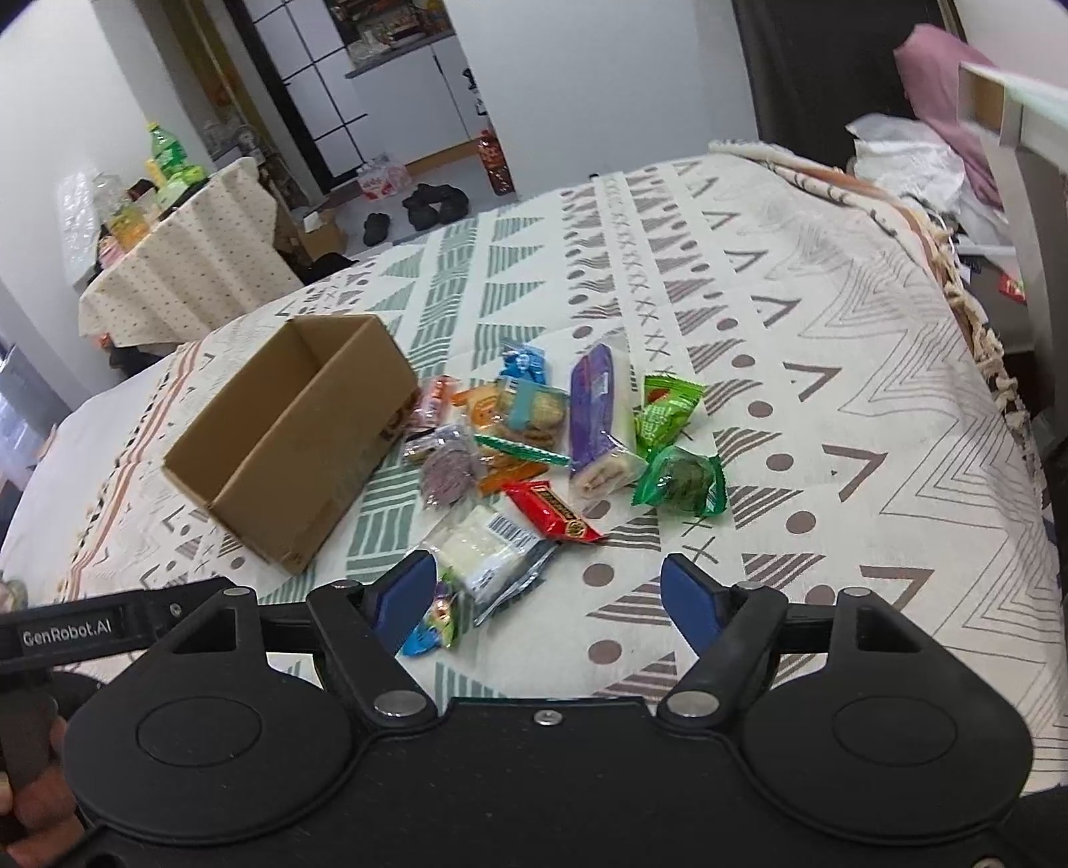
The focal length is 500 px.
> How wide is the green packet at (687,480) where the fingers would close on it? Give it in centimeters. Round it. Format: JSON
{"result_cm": 3}
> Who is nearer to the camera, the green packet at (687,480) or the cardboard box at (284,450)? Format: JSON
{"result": "green packet"}
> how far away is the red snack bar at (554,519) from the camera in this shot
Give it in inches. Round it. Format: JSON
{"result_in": 11}
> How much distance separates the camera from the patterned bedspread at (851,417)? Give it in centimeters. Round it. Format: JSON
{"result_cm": 28}
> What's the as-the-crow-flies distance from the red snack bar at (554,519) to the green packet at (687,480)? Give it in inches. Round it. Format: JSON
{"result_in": 3}
